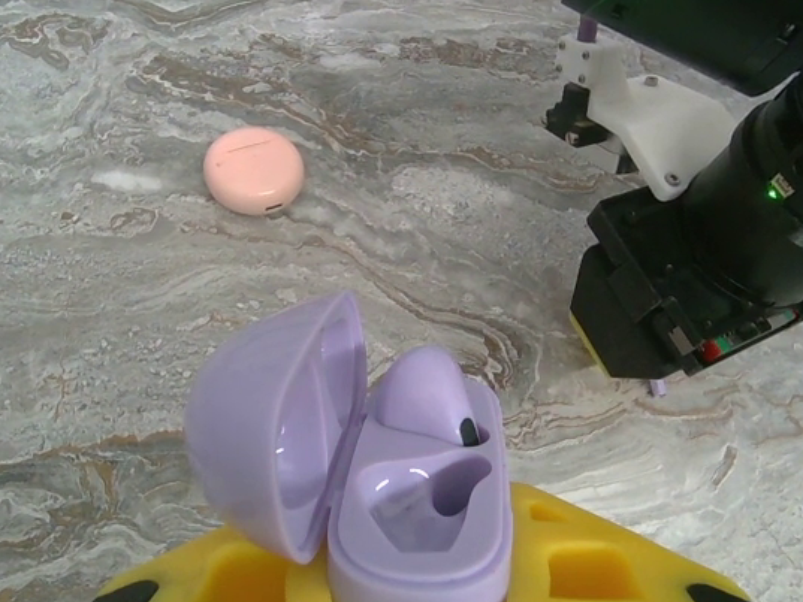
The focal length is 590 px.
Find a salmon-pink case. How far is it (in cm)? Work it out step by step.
Location: (251, 171)
Edges: (208, 186), (300, 156)
Apparent size = √((300 − 208)² + (186 − 156)²) = 97 px
True size ≈ 4.8 cm
Depth = focal length × true size / apparent size = 590 × 4.8 / 97 = 29.2 cm
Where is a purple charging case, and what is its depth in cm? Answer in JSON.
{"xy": [411, 534], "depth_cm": 6.7}
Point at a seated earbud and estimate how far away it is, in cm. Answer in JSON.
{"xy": [426, 389], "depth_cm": 7.8}
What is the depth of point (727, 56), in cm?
14.5
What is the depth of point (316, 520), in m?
0.067
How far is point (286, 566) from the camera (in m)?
0.068
